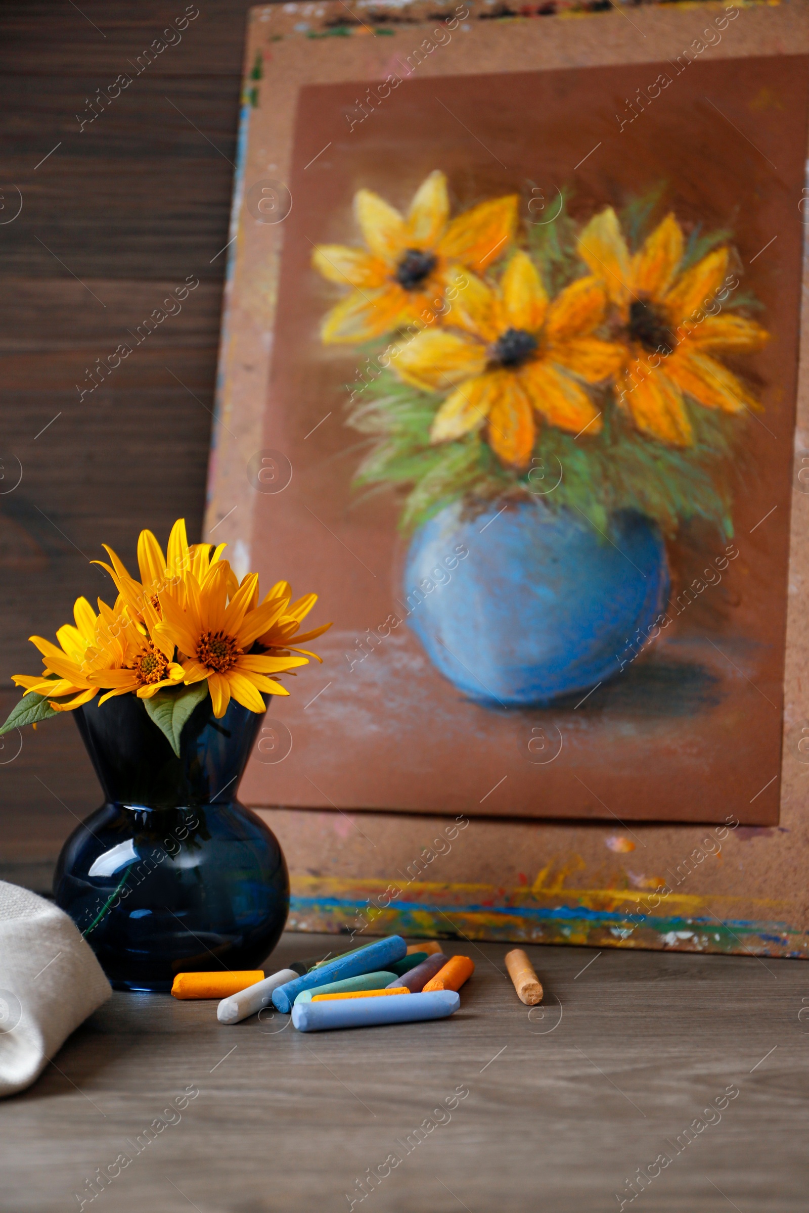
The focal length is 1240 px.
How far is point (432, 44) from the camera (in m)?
0.681
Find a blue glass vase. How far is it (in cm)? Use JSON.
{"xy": [172, 850], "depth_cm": 50.3}
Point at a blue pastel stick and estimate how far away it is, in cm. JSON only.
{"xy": [374, 1011], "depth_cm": 46.7}
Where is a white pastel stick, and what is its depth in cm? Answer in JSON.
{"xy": [253, 997], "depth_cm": 48.0}
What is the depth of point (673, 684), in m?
0.612
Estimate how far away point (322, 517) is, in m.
0.659
